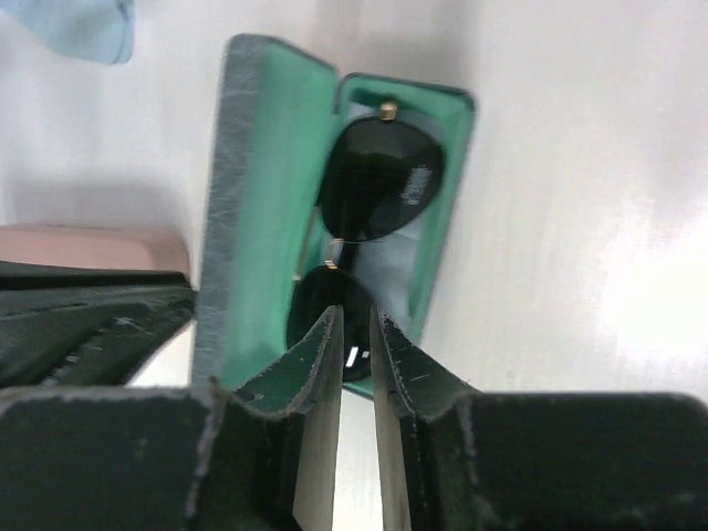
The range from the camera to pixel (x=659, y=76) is 17.3 centimeters.
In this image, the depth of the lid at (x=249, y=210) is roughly 16.8 centimeters.
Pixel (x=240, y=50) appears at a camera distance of 15.0 centimeters.
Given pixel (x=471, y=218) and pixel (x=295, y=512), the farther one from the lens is pixel (x=471, y=218).
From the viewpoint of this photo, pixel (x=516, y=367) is 21.6 centimeters away.
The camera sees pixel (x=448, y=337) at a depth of 22.6 centimeters.
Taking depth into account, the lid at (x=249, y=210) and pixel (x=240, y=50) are 5.7 centimeters apart.
